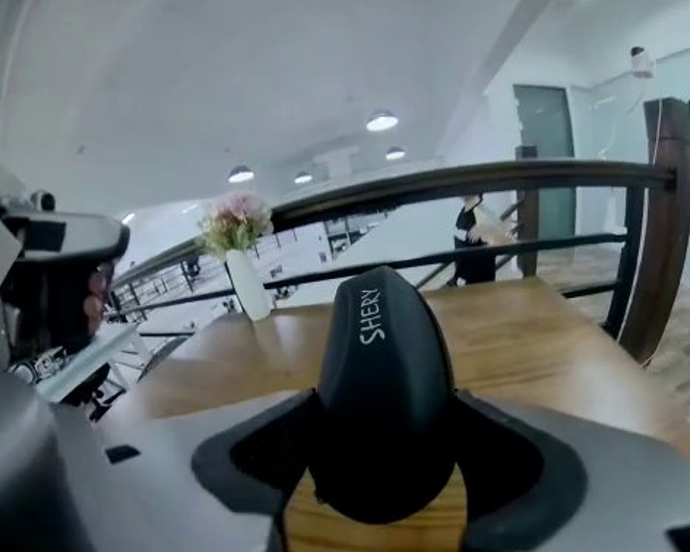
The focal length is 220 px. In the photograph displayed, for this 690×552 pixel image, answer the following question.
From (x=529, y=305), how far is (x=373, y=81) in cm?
450.7

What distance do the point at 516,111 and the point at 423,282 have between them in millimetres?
2564

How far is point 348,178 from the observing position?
6043 mm

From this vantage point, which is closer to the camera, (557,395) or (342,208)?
(557,395)

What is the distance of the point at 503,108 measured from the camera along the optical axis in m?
1.913

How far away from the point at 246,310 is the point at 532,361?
2.189 feet

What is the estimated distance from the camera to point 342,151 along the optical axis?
5.559 metres

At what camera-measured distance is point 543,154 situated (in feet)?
6.540

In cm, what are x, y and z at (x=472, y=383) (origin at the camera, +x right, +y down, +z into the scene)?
(16.0, 13.9, 23.3)

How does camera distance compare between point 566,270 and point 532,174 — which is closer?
point 532,174

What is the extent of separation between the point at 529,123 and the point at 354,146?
443.6 cm

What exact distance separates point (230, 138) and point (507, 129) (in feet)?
16.120

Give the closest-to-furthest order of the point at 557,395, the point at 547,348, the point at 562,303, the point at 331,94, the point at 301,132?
1. the point at 557,395
2. the point at 547,348
3. the point at 562,303
4. the point at 331,94
5. the point at 301,132

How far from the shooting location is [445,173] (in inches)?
19.03

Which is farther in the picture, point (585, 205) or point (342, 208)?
point (585, 205)

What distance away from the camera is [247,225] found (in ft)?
1.802

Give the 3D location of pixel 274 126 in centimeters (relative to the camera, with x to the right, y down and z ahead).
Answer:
(-154.7, -305.0, 407.8)

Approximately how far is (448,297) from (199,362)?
59.7cm

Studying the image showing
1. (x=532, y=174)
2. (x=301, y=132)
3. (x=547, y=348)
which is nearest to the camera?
(x=547, y=348)

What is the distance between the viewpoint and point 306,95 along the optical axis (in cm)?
333.8

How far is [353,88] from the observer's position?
130.55 inches

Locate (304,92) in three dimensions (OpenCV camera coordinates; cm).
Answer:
(-81.5, -316.1, 325.8)

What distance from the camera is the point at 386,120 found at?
3.074m
